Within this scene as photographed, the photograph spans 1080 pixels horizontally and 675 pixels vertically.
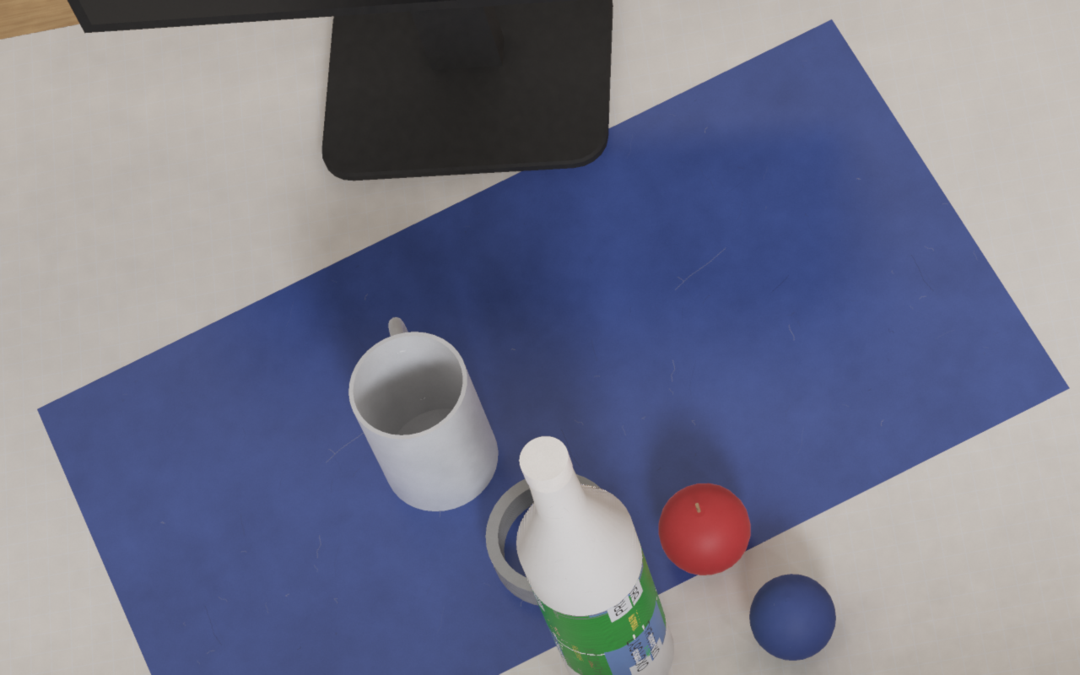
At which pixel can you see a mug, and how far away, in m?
(415, 402), 2.276 m

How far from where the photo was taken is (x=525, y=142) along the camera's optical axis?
2.382m

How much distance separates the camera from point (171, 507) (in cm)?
229.6

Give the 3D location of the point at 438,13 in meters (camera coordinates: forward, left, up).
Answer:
(2.360, 0.076, 0.241)

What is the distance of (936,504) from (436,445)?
348mm

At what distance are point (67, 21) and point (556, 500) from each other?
1800 millimetres

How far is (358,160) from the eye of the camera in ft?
7.875

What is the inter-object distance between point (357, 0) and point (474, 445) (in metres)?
0.356

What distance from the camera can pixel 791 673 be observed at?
7.056 feet

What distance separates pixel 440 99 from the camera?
2.414 m

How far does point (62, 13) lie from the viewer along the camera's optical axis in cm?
359.9

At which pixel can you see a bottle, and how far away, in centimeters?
(589, 571), 199.2 centimeters

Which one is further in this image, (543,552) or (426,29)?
(426,29)

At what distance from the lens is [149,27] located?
2.375 metres

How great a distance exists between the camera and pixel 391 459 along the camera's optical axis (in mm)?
2195

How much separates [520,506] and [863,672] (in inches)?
10.74

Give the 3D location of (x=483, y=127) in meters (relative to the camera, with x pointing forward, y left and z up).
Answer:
(2.395, 0.043, 0.158)

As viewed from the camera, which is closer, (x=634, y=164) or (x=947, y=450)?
(x=947, y=450)

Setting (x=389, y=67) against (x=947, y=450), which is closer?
(x=947, y=450)
